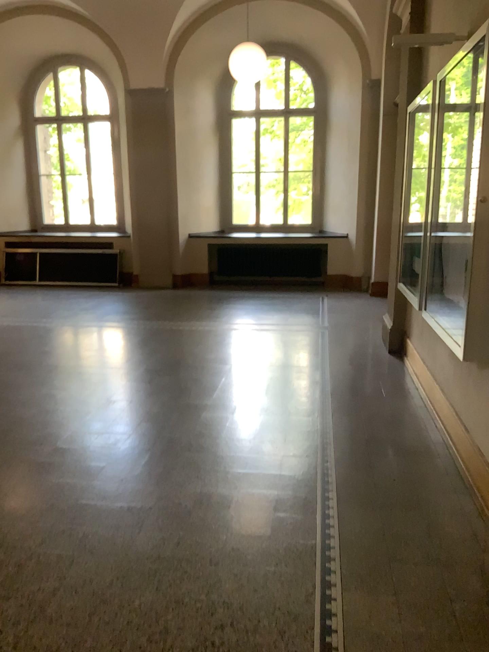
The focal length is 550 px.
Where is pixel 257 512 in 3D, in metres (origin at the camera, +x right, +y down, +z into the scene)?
(0.07, 0.92, 2.61)

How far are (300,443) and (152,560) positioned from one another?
1.31 meters

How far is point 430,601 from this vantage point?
2027 mm

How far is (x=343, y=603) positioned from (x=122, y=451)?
5.49ft

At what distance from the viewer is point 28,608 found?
6.57ft

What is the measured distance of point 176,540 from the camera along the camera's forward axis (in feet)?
7.88

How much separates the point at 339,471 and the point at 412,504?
1.49 feet

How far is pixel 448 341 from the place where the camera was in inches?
112

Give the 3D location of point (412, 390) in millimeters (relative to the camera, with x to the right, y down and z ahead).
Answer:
(1310, 549, 4242)

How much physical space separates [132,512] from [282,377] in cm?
211

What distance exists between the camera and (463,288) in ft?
9.92

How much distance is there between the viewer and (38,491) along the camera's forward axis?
2797 mm

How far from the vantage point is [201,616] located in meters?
1.93

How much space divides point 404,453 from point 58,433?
2.15 m

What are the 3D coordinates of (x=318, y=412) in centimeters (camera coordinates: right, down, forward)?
(52, 65, 380)

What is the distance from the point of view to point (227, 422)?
3633mm

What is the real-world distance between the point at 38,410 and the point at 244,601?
2.45 m

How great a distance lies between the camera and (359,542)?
236 centimetres
